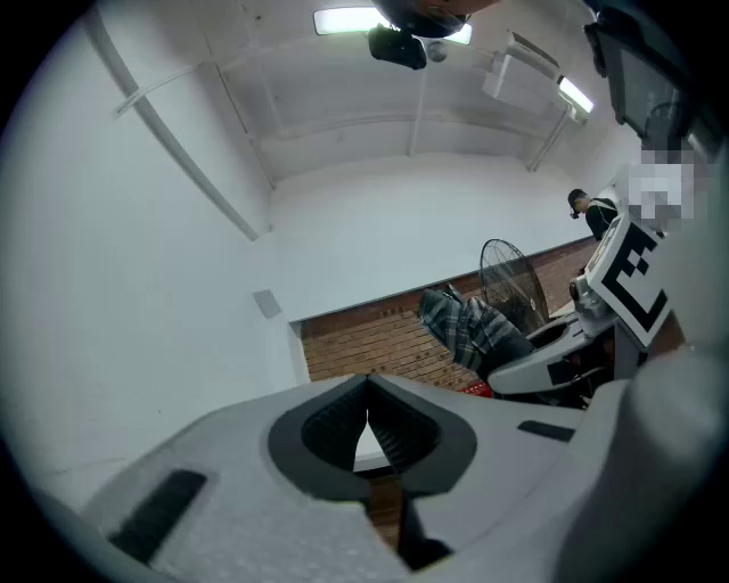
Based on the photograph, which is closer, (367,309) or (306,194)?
(367,309)

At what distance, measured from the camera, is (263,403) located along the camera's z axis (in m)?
0.065

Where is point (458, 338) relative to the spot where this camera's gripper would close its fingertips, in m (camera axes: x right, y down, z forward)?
(0.087, -0.005, 0.048)

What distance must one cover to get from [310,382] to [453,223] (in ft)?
6.231

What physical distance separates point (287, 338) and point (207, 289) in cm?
64.3

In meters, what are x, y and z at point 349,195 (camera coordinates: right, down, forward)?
(-0.162, -0.972, 1.609)

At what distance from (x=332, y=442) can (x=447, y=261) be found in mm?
1508

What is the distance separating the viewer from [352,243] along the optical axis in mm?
1429

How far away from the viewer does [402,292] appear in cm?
132.5

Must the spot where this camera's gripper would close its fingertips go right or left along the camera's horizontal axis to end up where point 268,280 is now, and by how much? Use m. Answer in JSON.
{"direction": "left", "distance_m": 0.708}

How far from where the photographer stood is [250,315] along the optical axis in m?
1.027

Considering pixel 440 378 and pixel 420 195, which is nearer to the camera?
pixel 440 378

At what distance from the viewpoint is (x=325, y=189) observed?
5.430 ft

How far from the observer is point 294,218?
5.086ft

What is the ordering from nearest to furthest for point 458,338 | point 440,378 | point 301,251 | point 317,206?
point 458,338 < point 440,378 < point 301,251 < point 317,206

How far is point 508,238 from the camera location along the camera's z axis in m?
1.419

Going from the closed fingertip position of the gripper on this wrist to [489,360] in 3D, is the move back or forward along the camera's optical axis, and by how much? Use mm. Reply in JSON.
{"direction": "forward", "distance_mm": 24}

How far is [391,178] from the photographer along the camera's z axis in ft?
5.509

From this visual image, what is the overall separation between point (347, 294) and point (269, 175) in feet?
5.575

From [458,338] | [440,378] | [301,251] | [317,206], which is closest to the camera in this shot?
[458,338]

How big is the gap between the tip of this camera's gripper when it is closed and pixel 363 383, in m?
0.017

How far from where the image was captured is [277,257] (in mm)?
1368

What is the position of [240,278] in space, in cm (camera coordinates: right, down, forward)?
(-84.8, -8.5, 102.6)

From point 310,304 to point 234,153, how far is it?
1.429 meters

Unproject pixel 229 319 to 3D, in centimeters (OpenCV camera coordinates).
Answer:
(-77.1, 16.3, 82.5)

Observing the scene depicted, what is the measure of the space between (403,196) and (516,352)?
179.5 centimetres
